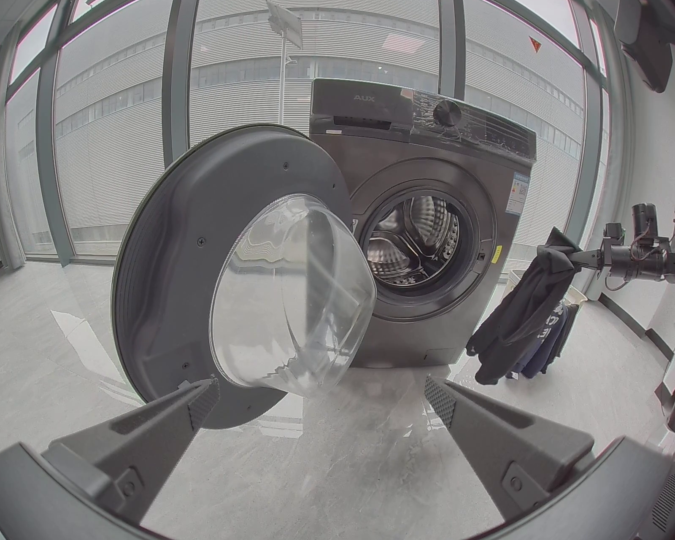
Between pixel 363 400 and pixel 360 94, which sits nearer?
pixel 360 94

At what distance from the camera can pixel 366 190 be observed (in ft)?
1.574

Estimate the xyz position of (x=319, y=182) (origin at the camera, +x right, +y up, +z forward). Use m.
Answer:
(-0.024, 0.127, 0.303)

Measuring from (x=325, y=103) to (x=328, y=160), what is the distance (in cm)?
19.2

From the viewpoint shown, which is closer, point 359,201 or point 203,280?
point 203,280

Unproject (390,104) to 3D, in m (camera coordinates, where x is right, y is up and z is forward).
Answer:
(0.116, 0.342, 0.384)

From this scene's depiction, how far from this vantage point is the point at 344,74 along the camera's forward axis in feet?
2.999

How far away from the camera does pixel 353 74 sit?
36.06 inches

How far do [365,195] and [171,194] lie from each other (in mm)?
412

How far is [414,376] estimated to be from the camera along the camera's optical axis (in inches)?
29.08

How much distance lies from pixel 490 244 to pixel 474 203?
0.134 meters

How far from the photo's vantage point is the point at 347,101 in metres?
0.379

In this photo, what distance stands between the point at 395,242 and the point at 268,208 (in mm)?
688

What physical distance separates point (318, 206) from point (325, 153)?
78mm

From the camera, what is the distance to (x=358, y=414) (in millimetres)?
596

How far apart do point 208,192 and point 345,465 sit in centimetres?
66.1

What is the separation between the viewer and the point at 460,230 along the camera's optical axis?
567 mm

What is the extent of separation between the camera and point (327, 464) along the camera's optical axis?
451 millimetres

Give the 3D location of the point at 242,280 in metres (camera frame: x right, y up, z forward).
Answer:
(-0.097, -0.011, 0.211)

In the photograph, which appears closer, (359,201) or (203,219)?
(203,219)

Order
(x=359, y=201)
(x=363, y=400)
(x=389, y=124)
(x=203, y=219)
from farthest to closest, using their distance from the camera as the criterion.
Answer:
(x=363, y=400) → (x=359, y=201) → (x=389, y=124) → (x=203, y=219)

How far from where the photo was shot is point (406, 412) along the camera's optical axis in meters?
0.609

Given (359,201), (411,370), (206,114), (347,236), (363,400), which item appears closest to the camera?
(347,236)
